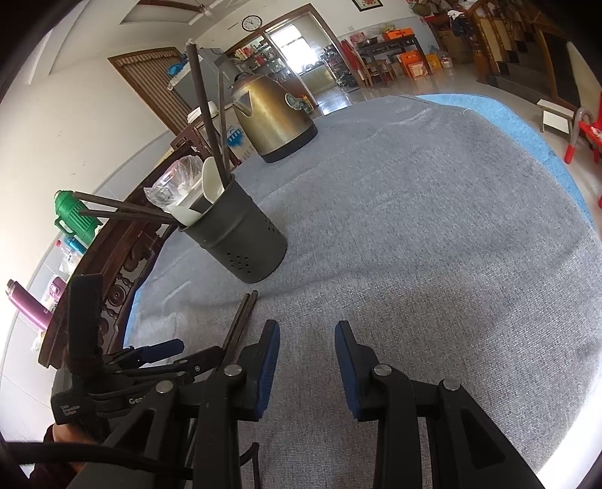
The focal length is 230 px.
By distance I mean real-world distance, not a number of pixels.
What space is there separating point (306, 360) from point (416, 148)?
0.906 feet

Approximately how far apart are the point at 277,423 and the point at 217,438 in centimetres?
11.9

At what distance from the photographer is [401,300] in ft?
0.502

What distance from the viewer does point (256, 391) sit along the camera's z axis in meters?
0.069

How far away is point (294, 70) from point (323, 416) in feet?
15.646

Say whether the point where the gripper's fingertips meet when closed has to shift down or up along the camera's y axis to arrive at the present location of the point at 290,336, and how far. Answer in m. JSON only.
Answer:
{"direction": "down", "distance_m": 0.023}

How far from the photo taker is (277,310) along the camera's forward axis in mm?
211

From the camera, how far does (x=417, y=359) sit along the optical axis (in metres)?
0.123

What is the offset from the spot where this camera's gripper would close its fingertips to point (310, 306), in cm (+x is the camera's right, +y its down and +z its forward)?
(0.4, -0.2, 6.4)

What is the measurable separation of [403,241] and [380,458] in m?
0.168

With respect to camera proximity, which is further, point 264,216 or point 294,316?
point 264,216

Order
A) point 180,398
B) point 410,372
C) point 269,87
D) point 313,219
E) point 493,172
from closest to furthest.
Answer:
1. point 180,398
2. point 410,372
3. point 493,172
4. point 313,219
5. point 269,87

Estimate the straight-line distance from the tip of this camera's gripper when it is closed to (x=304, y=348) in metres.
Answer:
0.051

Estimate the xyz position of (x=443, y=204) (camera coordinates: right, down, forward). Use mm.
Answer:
(126, -55, 178)

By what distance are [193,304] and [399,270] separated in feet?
0.893

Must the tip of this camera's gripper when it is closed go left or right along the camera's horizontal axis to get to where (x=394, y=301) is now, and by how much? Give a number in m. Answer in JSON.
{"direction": "right", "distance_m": 0.063}

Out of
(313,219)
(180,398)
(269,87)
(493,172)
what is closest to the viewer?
(180,398)

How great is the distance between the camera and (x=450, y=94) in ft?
0.899

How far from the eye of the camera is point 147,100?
1576 mm

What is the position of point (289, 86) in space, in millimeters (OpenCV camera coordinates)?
(-282, -3227, 3259)

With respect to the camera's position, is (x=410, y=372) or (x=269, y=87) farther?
(x=269, y=87)

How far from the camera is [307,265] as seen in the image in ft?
0.745

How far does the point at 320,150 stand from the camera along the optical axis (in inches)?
15.70

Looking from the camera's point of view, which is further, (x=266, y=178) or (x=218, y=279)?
(x=266, y=178)

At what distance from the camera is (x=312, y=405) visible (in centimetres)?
13.9

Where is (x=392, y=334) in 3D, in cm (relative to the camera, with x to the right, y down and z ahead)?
(5.9, 4.6, 14.2)

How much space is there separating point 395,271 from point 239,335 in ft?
0.507
